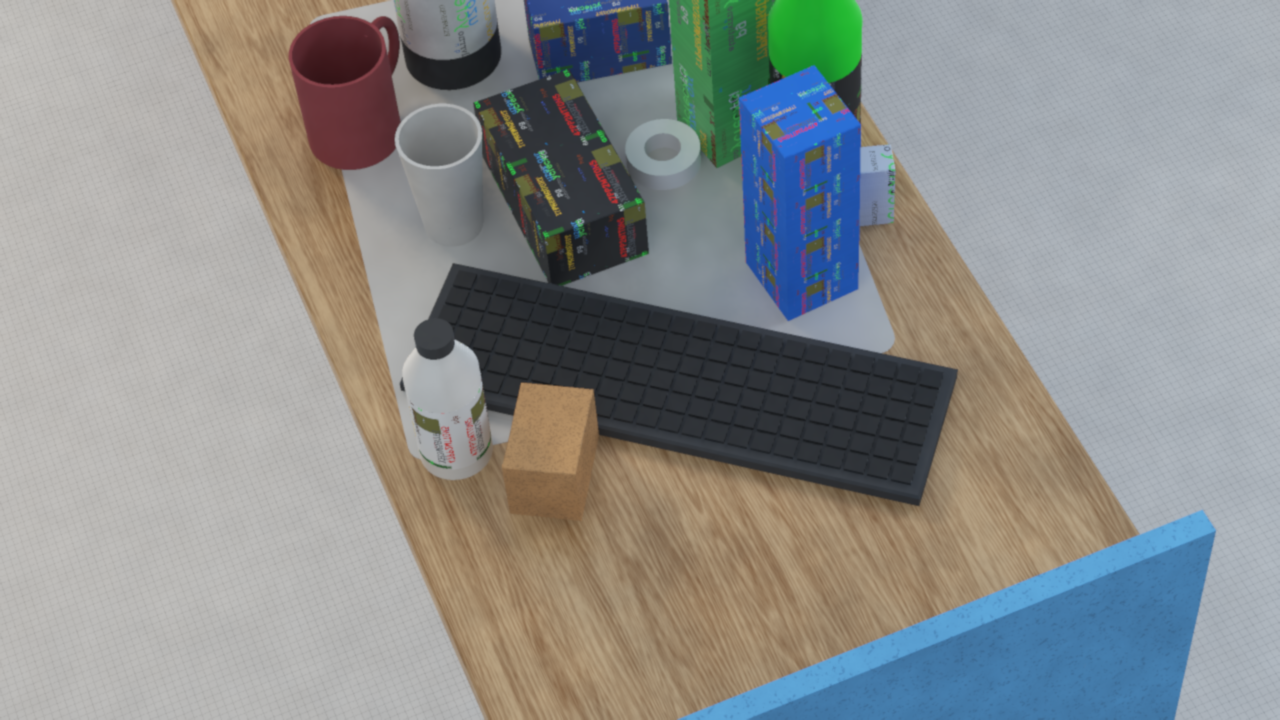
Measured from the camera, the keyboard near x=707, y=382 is 2.1 m away.
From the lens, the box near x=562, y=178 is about 2.2 m away.
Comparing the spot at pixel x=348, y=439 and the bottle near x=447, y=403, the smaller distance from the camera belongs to the bottle near x=447, y=403.
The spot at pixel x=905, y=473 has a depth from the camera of 2.0 m.
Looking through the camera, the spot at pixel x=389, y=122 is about 2.3 m away.
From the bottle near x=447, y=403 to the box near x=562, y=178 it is 0.3 m.
